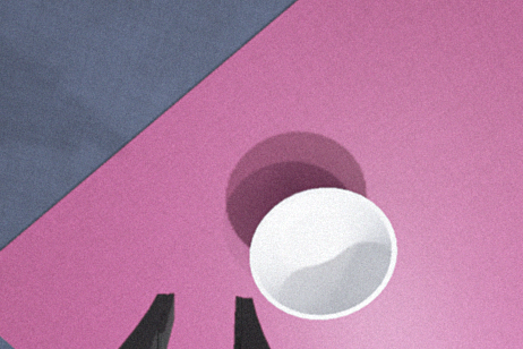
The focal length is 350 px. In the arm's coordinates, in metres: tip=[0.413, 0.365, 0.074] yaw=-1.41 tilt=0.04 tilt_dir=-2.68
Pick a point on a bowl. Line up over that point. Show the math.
Bowl: pixel (323, 253)
Spot straight below the gripper: (218, 195)
Gap right in the image ~ 0.076 m
Gap up in the image ~ -0.040 m
Image right, in the arm's axes = (cos(yaw), sin(yaw)) = (cos(-1.41), sin(-1.41)) = (0.160, -0.987)
Image up, in the arm's axes = (-sin(yaw), cos(yaw)) = (0.987, 0.160)
Move = gap right * image right + gap up * image up = 0.076 * (0.160, -0.987) + (-0.040) * (0.987, 0.160) = (-0.027, -0.081) m
New position = tip + move = (0.413, 0.365) + (-0.027, -0.081) = (0.386, 0.284) m
Length of the move = sqrt((-0.027)**2 + (-0.081)**2) = 0.085 m
Lined up to begin with (within 0.02 m)? 0.085 >= 0.02, so no
